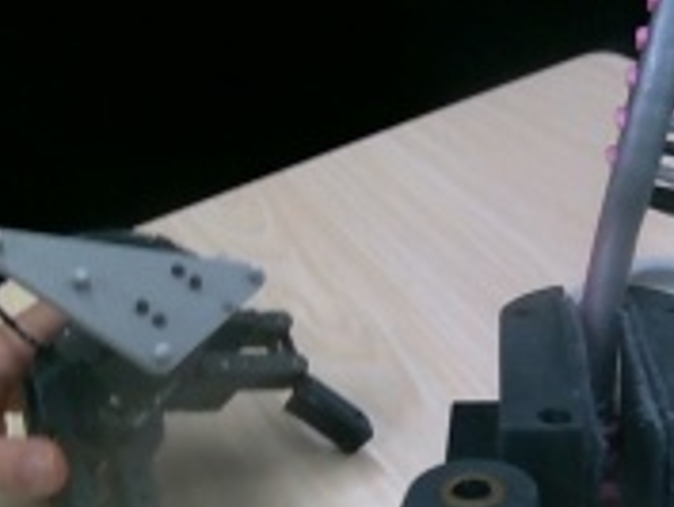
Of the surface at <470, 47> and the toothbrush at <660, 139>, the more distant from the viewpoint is the surface at <470, 47>.
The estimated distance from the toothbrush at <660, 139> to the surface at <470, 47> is 51.8 in.
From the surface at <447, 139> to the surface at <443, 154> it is 0.9 in.
